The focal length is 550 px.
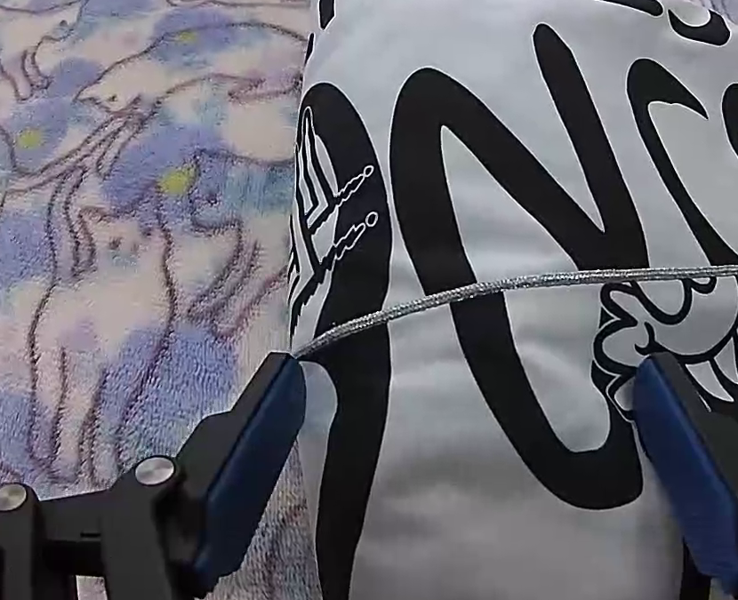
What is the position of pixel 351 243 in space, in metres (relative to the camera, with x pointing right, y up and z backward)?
(-0.005, 0.015, -0.144)

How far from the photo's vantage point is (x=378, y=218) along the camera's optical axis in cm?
14.4

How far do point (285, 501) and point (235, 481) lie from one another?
0.07 meters

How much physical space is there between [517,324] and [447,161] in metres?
0.05

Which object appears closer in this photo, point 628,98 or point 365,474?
point 365,474

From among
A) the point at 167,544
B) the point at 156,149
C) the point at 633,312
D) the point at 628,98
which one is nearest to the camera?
the point at 167,544

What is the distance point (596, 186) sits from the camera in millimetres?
146

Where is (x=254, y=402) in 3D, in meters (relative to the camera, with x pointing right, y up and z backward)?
(-0.023, -0.020, -0.106)

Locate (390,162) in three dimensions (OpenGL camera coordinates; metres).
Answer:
(0.006, 0.038, -0.150)

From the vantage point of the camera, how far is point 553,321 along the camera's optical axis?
0.415 ft

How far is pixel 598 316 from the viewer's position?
0.425ft

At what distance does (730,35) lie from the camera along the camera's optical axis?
0.605 ft

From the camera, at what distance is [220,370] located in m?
0.18

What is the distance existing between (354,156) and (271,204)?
61mm

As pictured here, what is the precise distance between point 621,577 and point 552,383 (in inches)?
1.87

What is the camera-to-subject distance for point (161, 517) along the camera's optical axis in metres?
0.08

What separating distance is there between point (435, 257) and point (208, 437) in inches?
2.79

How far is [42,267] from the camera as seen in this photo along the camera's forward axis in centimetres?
18.1

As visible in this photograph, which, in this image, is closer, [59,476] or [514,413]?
[514,413]

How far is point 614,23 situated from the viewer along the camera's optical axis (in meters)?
0.17

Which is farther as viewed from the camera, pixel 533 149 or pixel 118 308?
pixel 118 308

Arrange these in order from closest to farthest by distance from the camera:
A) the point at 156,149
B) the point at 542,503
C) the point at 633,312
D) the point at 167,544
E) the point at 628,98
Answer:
the point at 167,544
the point at 542,503
the point at 633,312
the point at 628,98
the point at 156,149

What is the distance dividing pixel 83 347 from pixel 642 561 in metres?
0.18
